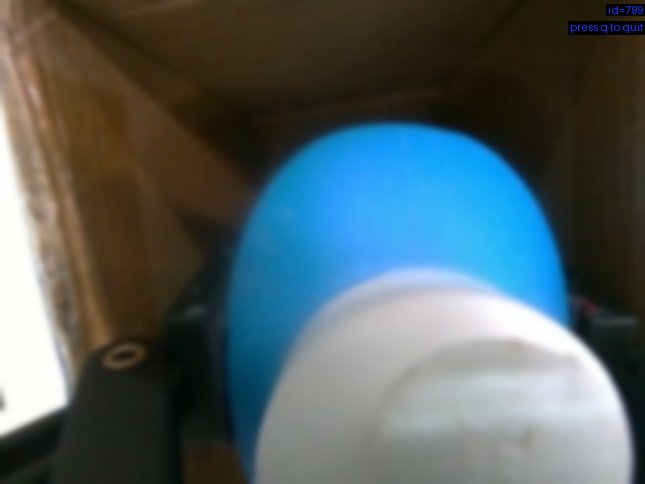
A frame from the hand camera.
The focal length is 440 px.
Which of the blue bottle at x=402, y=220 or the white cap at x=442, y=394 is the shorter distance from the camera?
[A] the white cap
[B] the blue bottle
[A]
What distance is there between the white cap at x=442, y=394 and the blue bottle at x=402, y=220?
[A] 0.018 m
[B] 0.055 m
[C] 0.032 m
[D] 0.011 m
[C]
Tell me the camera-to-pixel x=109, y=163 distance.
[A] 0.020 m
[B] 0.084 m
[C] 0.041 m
[B]
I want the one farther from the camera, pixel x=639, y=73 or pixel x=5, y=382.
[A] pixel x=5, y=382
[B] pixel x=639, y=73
[A]
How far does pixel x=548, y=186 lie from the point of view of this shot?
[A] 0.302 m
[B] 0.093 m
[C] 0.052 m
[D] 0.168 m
[B]
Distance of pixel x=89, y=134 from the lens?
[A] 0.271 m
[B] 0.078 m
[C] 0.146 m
[B]
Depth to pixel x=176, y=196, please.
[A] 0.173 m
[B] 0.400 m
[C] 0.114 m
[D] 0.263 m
[C]
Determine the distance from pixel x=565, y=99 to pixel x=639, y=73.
0.024 m
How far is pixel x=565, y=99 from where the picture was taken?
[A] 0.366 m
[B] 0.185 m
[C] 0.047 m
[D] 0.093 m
[D]
